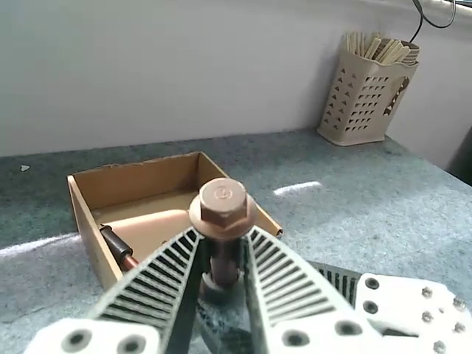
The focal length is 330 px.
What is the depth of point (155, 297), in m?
0.090
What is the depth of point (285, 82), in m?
0.573
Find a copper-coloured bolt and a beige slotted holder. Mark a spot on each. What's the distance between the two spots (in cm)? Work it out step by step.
Copper-coloured bolt: pixel (220, 210), depth ≈ 10.2 cm
Beige slotted holder: pixel (364, 89), depth ≈ 57.8 cm
Gap in the image plane ≈ 27.9 cm
Depth gap = 57.8 - 10.2 = 47.6 cm
Distance = √(gap in the image plane² + depth gap²) = √(27.9² + 47.6²) = 55.2 cm
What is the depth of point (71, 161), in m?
0.425
